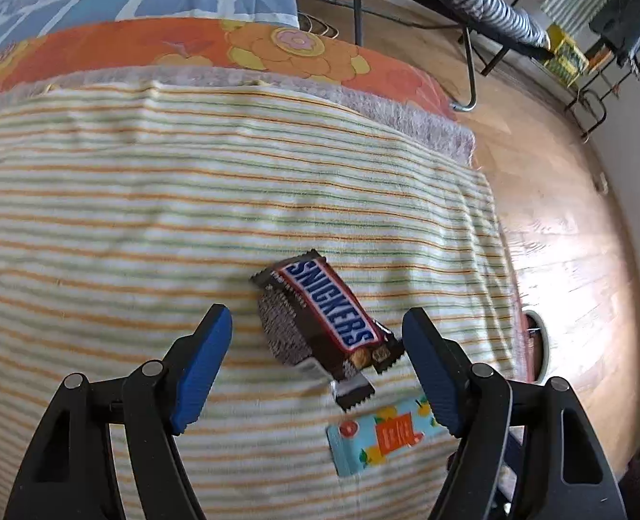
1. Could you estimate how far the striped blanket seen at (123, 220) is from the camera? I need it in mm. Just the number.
134
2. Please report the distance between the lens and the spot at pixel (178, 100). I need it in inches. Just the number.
6.4
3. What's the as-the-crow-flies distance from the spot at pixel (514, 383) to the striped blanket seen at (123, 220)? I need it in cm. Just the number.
18.9
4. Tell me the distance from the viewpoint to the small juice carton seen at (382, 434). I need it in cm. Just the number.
14.5
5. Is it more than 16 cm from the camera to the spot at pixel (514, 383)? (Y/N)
N
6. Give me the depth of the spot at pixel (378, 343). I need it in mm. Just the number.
136
